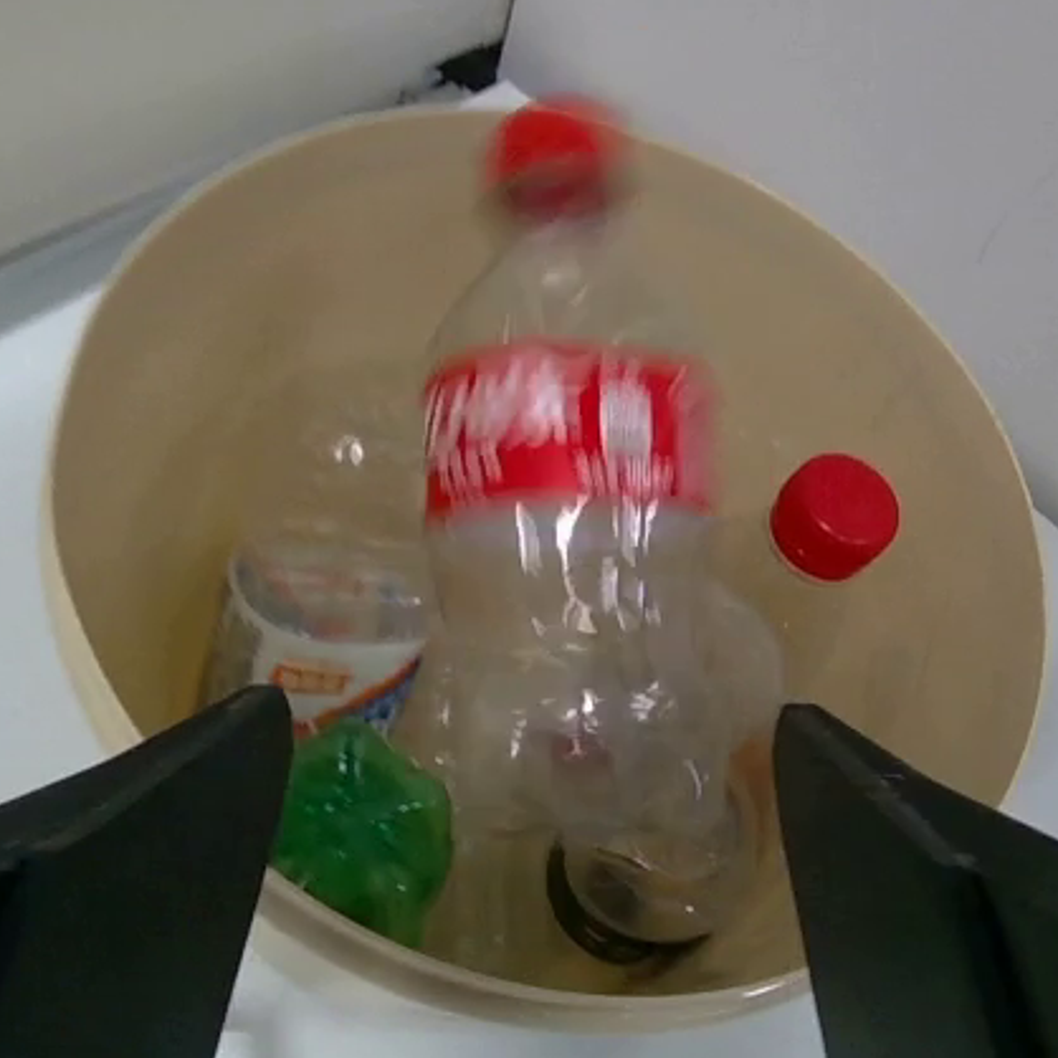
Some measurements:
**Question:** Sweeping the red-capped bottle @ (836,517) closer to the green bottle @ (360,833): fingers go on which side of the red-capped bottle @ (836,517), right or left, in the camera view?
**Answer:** Right

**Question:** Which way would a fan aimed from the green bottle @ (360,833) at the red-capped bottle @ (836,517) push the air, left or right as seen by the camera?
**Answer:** Right

